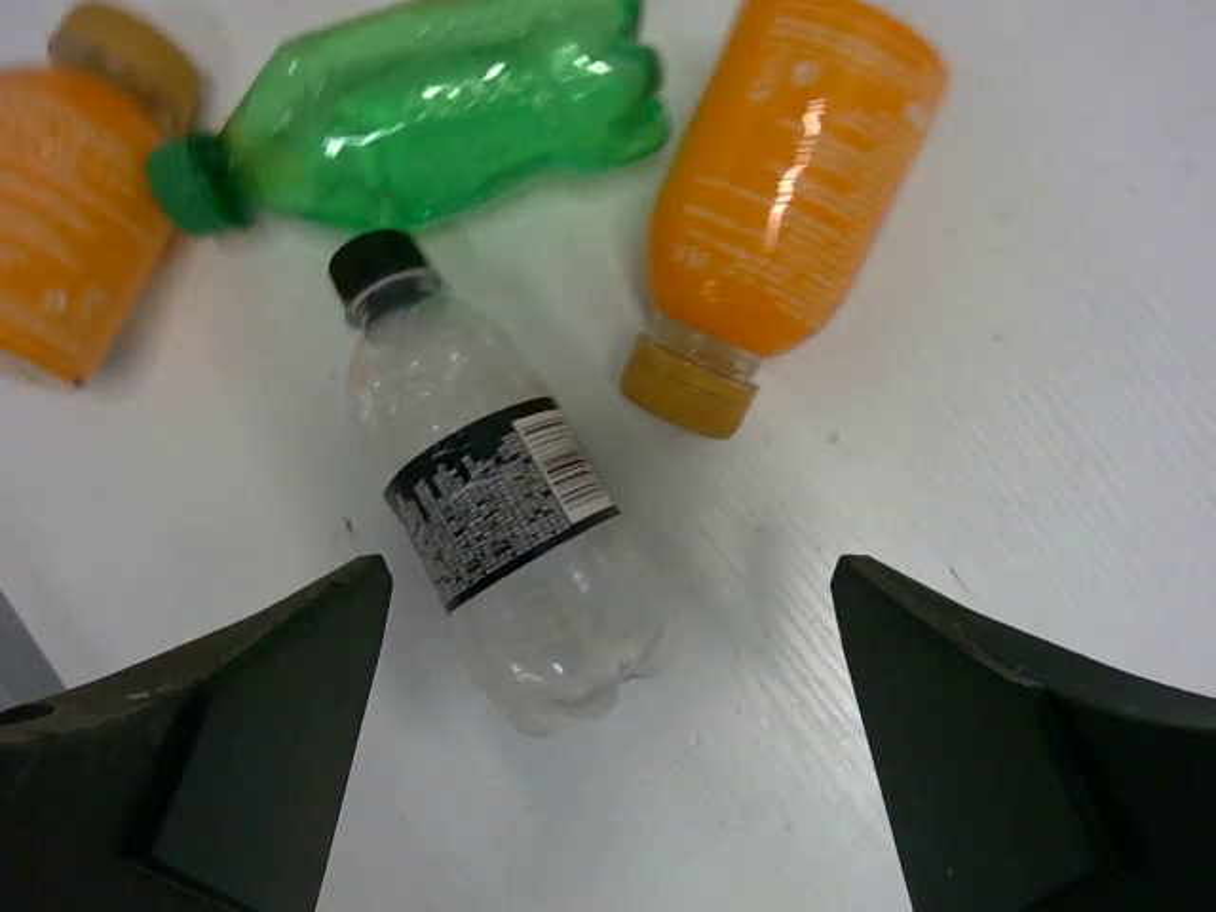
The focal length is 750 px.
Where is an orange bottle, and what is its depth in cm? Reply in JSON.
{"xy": [825, 94], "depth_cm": 18.9}
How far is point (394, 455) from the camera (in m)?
0.21
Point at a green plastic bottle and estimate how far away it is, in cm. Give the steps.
Position in the image: (399, 114)
Opposite edges: (156, 191), (642, 45)
Span in the image = sqrt((642 - 156)**2 + (191 - 45)**2) = 507 px
Actual span ~ 15.5 cm
Distance = focal length * actual span / span in the image = 750 * 15.5 / 507 = 22.9 cm
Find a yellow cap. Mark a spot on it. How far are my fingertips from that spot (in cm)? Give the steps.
Where the fingertips would meet: pixel (607, 578), depth ~ 14.9 cm
Yellow cap: pixel (694, 398), depth ~ 22.1 cm
Ahead = object depth - fingertip depth = 22.1 - 14.9 = 7.2 cm
Right of the fingertips ~ 2.5 cm
Down from the fingertips ~ -4.2 cm
Distance = sqrt(ahead**2 + right**2 + down**2) = sqrt(7.2**2 + 2.5**2 + (-4.2)**2) = 8.7 cm
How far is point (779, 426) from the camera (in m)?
0.25
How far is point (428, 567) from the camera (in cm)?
21.0
